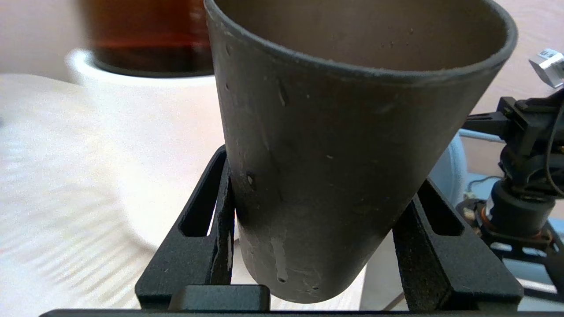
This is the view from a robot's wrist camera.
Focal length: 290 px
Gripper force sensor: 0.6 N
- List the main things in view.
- dark grey cup, black gripper jaws, white container with a dark reddish-brown top, black robotic device
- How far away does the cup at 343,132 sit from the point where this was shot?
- 5.3 centimetres.
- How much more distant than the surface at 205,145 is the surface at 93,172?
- 24.8 centimetres.
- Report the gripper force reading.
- 0.6 N
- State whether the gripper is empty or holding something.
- holding something
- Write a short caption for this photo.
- A gripper holding a dark grey tapered cup
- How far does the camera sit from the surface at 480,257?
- 7.3 centimetres.
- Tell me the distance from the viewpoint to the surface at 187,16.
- 25.2 centimetres.
